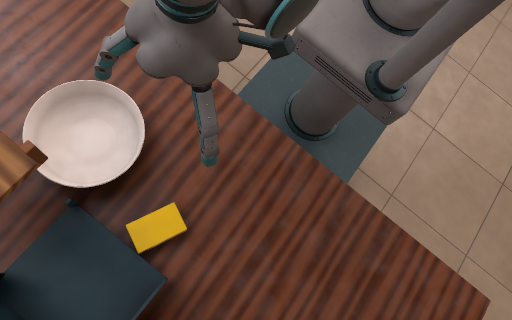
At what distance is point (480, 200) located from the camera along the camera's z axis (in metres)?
1.80

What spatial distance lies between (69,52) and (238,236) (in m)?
0.45

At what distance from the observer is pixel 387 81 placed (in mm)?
732

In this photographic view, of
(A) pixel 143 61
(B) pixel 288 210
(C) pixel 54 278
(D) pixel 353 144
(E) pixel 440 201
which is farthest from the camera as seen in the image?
(E) pixel 440 201

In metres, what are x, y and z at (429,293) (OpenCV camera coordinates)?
(0.317, 0.244, 0.706)

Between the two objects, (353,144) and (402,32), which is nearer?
(402,32)

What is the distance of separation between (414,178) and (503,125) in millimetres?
616

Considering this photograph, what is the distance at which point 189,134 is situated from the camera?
697 mm

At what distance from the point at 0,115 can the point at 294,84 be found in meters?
0.99

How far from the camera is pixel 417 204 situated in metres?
1.73

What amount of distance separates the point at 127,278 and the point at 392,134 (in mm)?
1499

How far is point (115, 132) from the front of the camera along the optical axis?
2.176 ft

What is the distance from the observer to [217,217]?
26.22 inches

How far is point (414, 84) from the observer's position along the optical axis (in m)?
0.79

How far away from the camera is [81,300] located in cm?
57.7

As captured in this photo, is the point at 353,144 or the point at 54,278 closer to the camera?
the point at 54,278

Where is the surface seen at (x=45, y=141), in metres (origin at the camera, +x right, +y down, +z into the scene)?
(-0.342, -0.030, 0.626)

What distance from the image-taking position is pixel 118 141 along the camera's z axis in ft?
2.16

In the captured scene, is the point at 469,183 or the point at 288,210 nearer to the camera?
the point at 288,210

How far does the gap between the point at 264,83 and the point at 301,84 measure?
5.56 inches

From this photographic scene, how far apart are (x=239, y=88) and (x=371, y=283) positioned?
46.71 inches

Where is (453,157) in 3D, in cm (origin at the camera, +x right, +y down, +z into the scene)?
(94.0, -1.2, 183.7)

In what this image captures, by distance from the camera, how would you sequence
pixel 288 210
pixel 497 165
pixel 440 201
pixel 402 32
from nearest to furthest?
pixel 288 210, pixel 402 32, pixel 440 201, pixel 497 165
